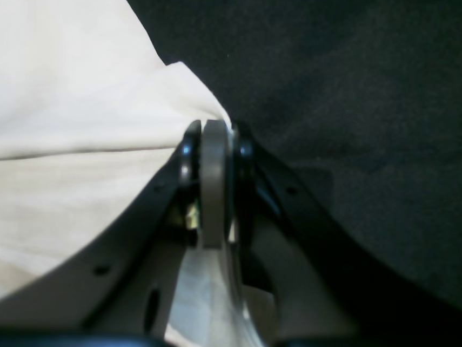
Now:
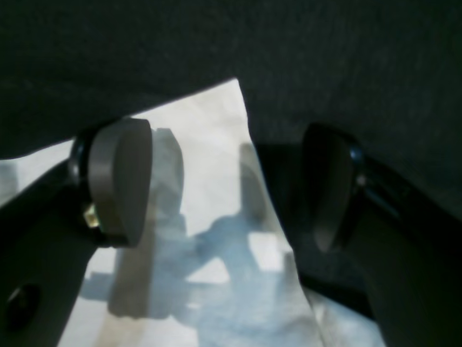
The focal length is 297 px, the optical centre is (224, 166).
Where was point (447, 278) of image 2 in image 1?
on the gripper
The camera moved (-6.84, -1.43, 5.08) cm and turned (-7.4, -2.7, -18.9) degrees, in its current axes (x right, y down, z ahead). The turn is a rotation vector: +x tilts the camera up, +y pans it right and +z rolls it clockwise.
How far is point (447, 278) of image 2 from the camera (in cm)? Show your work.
Same point in image 1: it moves with the camera, so can't triangulate
Estimated depth ≈ 5.3 cm
